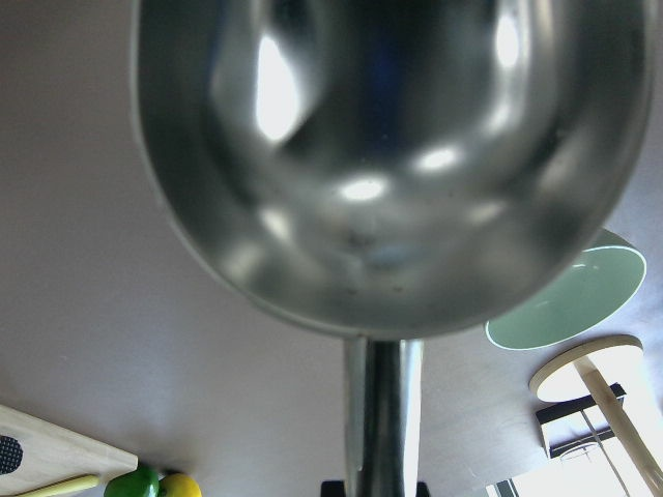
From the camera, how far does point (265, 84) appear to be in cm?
12.9

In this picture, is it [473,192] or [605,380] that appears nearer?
[473,192]

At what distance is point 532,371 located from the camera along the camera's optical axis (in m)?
0.61

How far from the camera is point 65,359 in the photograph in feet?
1.31

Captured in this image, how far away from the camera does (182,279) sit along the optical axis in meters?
0.36

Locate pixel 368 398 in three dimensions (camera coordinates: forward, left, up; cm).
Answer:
(10.1, -0.7, -3.2)

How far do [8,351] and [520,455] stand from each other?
2.721ft

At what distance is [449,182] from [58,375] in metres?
0.42

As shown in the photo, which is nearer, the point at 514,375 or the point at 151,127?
the point at 151,127

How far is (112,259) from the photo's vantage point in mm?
331

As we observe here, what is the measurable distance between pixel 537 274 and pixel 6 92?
25.8cm

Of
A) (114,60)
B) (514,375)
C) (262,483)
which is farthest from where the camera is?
(262,483)

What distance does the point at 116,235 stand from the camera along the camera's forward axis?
316 mm

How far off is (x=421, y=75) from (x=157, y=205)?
22.4 centimetres

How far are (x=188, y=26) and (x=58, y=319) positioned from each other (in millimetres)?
316

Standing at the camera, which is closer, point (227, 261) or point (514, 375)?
point (227, 261)

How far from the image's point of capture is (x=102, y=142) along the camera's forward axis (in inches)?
10.53

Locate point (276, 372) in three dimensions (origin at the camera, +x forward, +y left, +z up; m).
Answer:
(0.484, 0.057, -0.127)

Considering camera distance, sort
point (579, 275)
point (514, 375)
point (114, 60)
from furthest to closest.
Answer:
point (514, 375) → point (579, 275) → point (114, 60)

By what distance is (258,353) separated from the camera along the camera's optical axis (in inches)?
17.80

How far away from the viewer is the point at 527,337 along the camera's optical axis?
1.403 feet

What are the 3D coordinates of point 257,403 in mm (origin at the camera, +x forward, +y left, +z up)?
(523, 82, -171)
